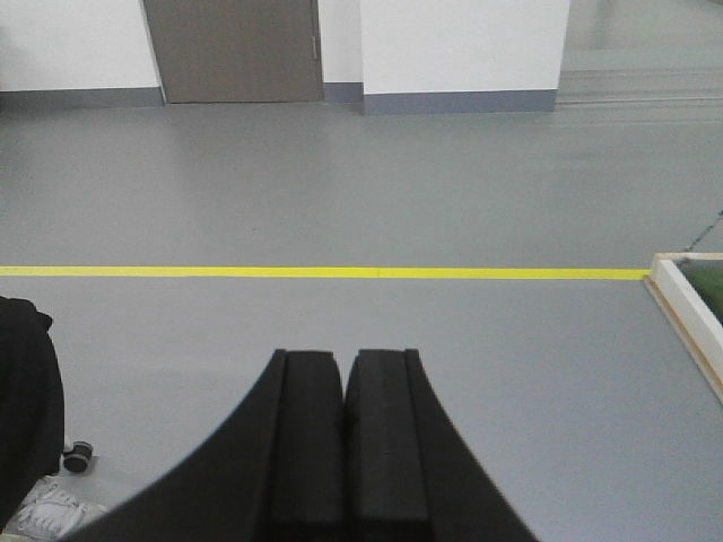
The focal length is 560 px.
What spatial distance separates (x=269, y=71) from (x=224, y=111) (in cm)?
33.6

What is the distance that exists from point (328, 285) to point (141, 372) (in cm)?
56.6

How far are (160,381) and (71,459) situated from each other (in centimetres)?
27.8

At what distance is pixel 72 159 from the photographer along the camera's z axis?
2643 mm

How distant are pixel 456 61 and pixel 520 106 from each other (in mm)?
404

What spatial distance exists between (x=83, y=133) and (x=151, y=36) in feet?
2.159

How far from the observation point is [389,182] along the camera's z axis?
224.2 cm

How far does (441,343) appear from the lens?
4.653 ft

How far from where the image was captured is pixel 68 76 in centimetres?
322.9

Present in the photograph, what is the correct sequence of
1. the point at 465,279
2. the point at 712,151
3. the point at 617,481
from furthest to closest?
the point at 712,151, the point at 465,279, the point at 617,481

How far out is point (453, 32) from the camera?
8.821 feet

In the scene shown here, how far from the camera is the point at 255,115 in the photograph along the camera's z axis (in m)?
3.018

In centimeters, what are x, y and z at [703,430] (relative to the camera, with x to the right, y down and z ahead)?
(73.6, 38.6, 115.0)

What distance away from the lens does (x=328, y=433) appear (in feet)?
0.344

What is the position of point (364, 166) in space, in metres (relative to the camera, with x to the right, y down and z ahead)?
(0.072, -0.338, 2.385)

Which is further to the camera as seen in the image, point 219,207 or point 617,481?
point 219,207

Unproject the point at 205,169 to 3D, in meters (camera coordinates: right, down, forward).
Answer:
(-0.627, -0.331, 2.448)

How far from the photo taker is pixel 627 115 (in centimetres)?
269.8

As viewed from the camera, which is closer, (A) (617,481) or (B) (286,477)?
(B) (286,477)

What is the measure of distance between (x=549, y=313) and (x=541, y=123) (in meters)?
1.461

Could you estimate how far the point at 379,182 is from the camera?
2248mm

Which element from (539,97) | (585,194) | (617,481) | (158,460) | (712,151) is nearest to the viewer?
(617,481)

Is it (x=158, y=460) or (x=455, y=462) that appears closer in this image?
(x=455, y=462)
